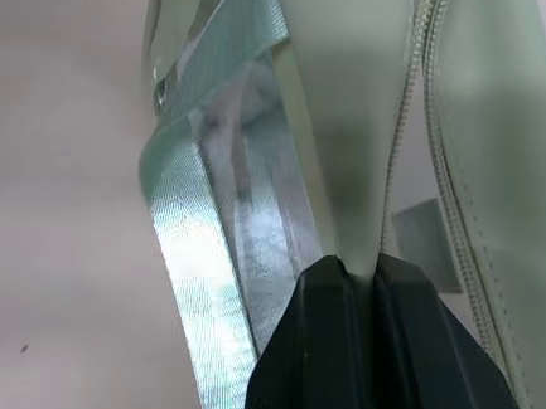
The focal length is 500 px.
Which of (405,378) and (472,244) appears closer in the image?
(405,378)

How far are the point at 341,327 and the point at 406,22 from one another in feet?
0.187

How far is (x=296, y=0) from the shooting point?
0.289 feet

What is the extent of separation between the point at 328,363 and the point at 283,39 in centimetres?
5.9

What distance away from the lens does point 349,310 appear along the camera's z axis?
2.86 inches

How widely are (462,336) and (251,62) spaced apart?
0.072 metres

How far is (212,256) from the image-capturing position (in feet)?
0.531

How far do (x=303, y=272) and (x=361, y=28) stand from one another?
4.4cm

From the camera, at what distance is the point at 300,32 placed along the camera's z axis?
87 millimetres

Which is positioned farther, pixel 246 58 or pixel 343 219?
pixel 246 58

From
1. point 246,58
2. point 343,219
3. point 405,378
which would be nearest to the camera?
point 405,378

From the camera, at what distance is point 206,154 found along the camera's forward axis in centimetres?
14.9

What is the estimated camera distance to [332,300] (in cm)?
7.4

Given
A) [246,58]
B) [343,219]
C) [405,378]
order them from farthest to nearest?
[246,58]
[343,219]
[405,378]

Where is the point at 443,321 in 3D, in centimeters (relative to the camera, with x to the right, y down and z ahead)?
(2.5, 1.7, 7.0)

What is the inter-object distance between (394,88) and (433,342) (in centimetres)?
4.5

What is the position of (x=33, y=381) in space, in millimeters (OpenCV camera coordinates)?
(-105, 78, 224)

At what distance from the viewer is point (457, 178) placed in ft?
0.343

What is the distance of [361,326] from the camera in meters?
0.079

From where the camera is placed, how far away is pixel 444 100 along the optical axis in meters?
0.105

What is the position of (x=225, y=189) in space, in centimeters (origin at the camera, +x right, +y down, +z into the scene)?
(-1.4, -0.4, 14.7)
